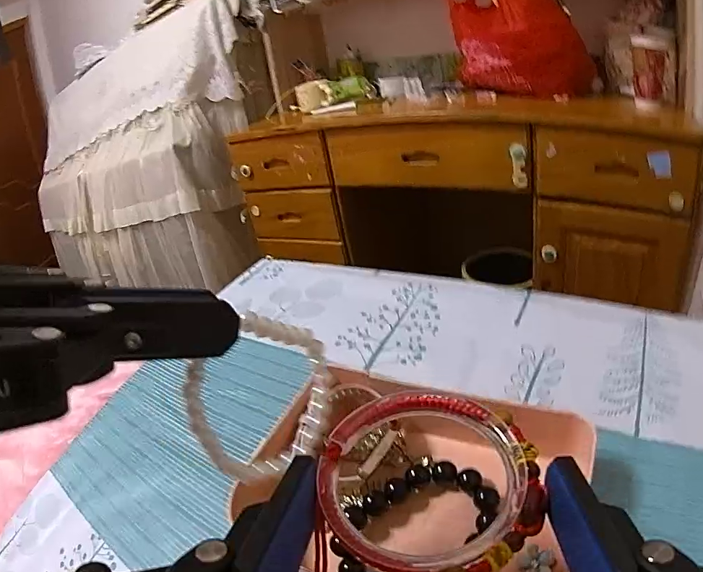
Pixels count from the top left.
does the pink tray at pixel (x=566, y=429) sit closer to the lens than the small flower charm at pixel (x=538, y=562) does no
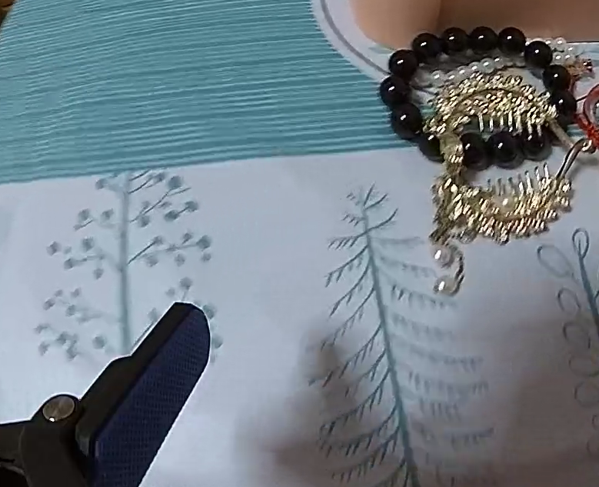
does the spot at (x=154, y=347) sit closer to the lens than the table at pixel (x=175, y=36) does yes
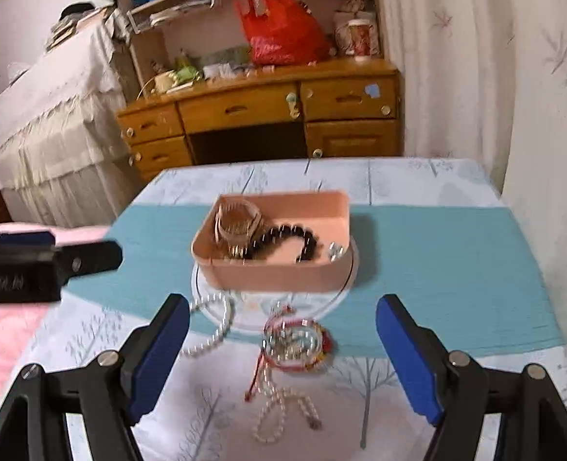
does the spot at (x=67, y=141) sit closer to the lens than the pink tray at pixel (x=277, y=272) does no
